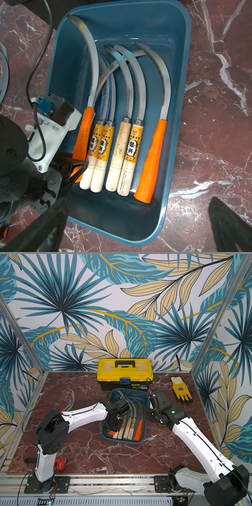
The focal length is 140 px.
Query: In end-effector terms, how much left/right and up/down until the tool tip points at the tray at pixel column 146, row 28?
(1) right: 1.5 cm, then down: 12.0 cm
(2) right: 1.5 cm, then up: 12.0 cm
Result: (2) right: 1.5 cm, then up: 12.0 cm
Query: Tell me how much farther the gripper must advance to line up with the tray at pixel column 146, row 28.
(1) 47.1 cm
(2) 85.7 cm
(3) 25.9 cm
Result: (3) 25.9 cm
